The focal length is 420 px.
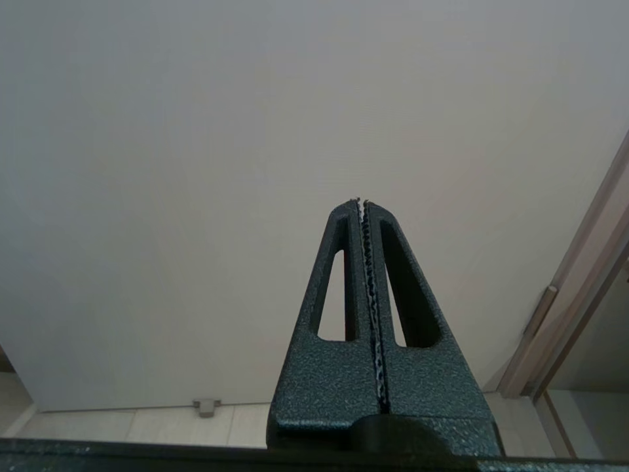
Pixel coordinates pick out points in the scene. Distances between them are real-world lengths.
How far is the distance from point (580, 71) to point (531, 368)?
1.973 feet

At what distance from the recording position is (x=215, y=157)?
52.3 centimetres

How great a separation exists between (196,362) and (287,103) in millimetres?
512

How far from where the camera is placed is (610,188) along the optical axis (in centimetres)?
57.4

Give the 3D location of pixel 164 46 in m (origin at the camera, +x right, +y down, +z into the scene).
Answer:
(-0.159, -0.200, 0.443)

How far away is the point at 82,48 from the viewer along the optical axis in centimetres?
44.0

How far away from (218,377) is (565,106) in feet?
2.347

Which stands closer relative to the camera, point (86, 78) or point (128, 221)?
point (86, 78)

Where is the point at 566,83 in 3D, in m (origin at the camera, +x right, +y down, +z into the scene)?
(0.298, -0.180, 0.490)

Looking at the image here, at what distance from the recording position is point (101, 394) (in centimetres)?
81.2

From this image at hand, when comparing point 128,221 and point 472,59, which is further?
point 128,221

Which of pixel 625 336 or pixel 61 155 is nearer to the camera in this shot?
pixel 61 155

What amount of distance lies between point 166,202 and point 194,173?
0.061m

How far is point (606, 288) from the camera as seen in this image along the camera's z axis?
0.666 metres

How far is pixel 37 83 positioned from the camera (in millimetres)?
458

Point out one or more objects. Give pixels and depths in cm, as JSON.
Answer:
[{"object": "pale door", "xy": [160, 163], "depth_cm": 52.4}]

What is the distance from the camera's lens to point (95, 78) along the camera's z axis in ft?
1.505

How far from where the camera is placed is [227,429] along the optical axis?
0.797m
